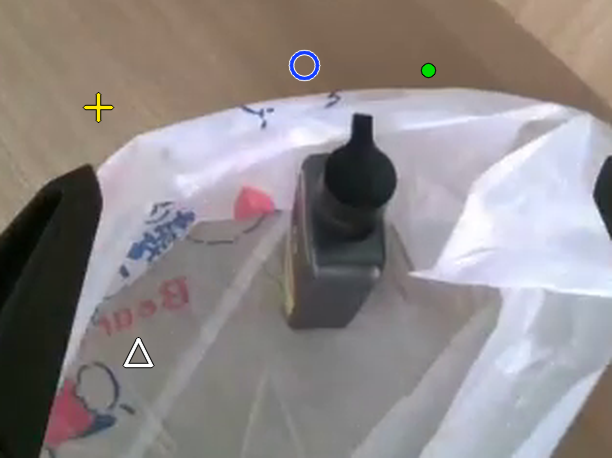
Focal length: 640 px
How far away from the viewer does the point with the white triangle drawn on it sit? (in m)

Somewhere near 0.342 meters.

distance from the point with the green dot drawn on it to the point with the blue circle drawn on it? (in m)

I'd say 0.083 meters.

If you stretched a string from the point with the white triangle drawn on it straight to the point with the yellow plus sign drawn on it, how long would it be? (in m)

Roughly 0.149 meters.

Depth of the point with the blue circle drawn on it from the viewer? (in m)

0.408 meters.

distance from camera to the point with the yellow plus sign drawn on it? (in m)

The depth is 0.378 meters.

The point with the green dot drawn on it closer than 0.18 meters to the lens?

no

